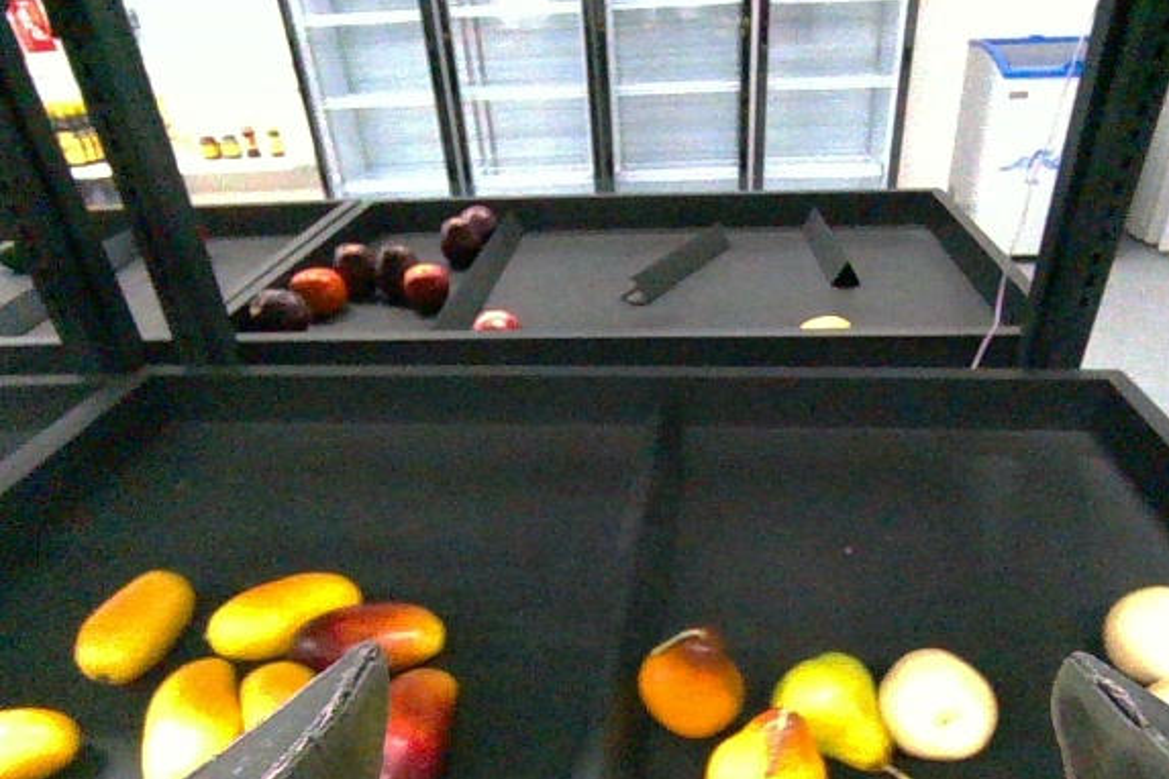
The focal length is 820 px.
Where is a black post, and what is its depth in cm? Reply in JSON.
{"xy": [1135, 41], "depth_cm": 75.3}
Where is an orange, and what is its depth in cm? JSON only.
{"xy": [690, 680], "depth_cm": 58.1}
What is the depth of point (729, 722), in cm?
59.9
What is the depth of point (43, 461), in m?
0.845
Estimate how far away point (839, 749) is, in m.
0.557
